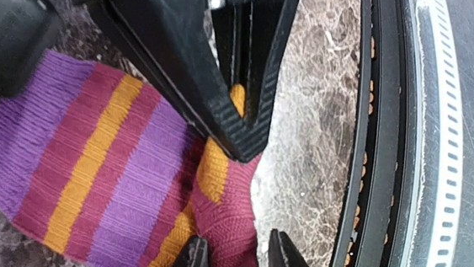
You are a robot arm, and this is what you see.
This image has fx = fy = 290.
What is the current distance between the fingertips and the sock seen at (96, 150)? 6.9 cm
